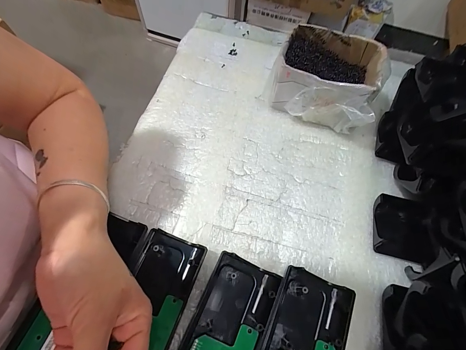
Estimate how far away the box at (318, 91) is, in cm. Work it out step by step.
Endpoints: (277, 56), (380, 91)
Real size ≈ 15.0 cm
Apparent size = sqrt((380 - 277)^2 + (91 - 56)^2) = 109 px
Focal length ≈ 250 px
Depth = focal length * real size / apparent size = 250 * 15.0 / 109 = 34.4 cm
